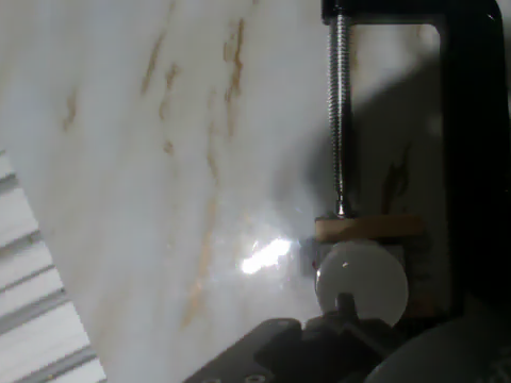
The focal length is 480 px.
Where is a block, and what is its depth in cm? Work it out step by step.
Location: (368, 228)
Opposite edges: (316, 231), (425, 224)
Apparent span = sqrt((425 - 316)^2 + (231 - 224)^2) = 109 px
Physical span ≈ 7.7 cm
Depth = focal length * physical span / apparent span = 480 * 7.7 / 109 = 33.9 cm
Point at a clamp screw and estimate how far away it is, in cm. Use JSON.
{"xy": [342, 106], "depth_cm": 35.4}
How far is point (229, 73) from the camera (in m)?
0.353
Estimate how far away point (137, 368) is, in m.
0.346
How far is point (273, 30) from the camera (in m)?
0.355
